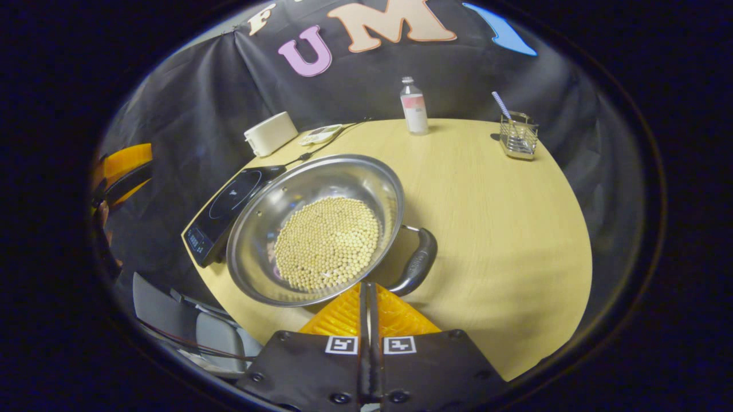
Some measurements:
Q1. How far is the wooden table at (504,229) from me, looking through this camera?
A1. The z-distance from the camera to the wooden table at (504,229) is 20.8cm.

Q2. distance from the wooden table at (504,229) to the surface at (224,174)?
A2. The straight-line distance between the wooden table at (504,229) and the surface at (224,174) is 115.7cm.

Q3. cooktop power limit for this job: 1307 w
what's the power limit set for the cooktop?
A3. the cooktop power limit is 1307 w.

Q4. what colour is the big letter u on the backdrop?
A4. the letter u is purple.

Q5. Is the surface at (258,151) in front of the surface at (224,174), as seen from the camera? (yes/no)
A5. yes

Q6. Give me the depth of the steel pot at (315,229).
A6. The depth of the steel pot at (315,229) is 29.3cm.

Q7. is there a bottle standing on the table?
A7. yes, there is

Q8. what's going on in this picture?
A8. a gripper is facing a light wood table with a metal pan full of small round yellowish bits, a black cooktop, a bottle and a small wire basket, with big colourful letters on the dark backdrop behind.

